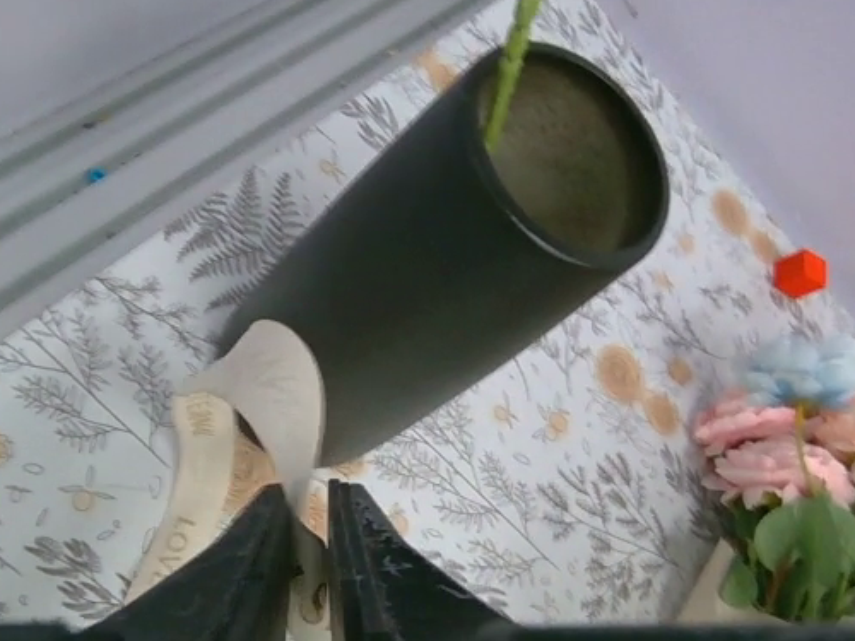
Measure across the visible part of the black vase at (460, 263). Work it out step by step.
Physical size ~ 7.4 cm
Edge pixels: (368, 167), (533, 340)
Apparent size = sqrt((533 - 368)**2 + (340 - 167)**2) = 239 px
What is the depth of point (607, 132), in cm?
21.7
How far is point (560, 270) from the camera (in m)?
0.195
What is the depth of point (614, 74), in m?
0.560
